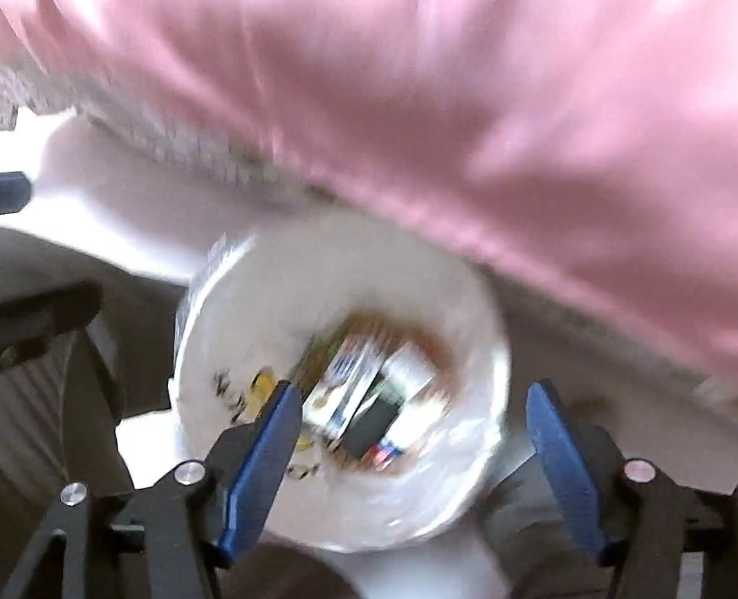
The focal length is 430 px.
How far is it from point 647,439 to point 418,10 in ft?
1.919

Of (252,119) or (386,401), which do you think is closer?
(252,119)

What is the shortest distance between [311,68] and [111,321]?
0.759 ft

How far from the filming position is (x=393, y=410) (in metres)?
0.490

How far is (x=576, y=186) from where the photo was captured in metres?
0.129

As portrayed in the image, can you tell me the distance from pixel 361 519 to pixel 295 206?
263mm

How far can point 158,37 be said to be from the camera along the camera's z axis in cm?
16.3

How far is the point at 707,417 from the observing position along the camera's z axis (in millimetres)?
456

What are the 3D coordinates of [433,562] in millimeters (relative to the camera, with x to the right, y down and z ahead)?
(77, 353, 485)

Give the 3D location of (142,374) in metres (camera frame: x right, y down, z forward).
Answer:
(-0.188, 0.062, 0.311)

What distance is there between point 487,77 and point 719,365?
0.532 ft

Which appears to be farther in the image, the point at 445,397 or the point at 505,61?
the point at 445,397

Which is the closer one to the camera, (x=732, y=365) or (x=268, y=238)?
(x=732, y=365)

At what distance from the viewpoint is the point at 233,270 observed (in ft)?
1.040

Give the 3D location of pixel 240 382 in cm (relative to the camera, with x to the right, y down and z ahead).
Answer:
(-12.3, 7.8, 38.5)

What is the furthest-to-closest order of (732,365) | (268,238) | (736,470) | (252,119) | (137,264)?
(137,264), (736,470), (268,238), (252,119), (732,365)

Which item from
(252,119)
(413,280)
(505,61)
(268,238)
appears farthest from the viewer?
(413,280)

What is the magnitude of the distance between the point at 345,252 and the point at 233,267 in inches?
3.87

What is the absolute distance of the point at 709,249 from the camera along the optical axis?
0.108m

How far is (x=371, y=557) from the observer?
49.7cm

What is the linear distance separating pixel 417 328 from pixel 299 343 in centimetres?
14.8

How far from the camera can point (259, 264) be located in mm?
333

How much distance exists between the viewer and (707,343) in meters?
0.138
